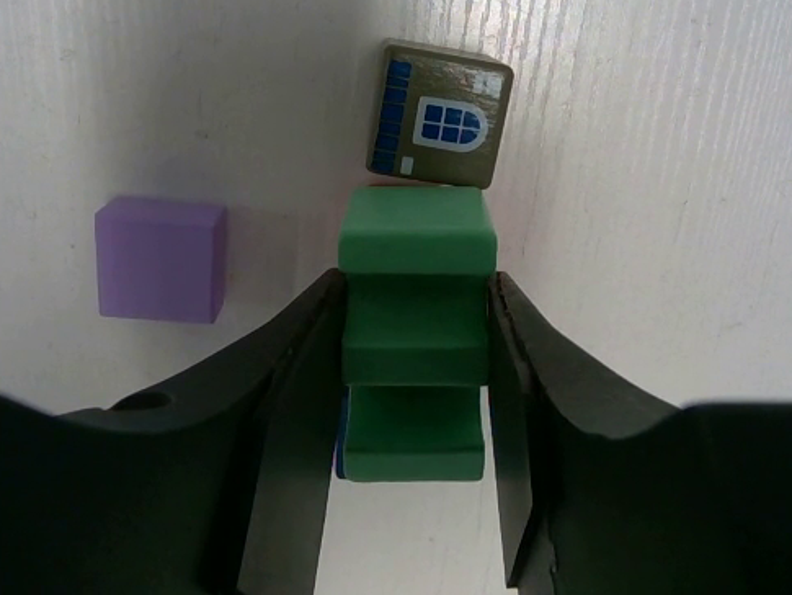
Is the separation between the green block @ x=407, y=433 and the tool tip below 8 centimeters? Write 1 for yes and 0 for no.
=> 1
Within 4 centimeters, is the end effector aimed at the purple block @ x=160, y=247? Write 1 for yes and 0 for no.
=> 0
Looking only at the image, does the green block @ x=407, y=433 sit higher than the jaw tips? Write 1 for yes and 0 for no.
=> 0
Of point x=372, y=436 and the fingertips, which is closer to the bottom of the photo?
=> point x=372, y=436
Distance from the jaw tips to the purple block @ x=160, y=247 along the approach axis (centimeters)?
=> 1.5
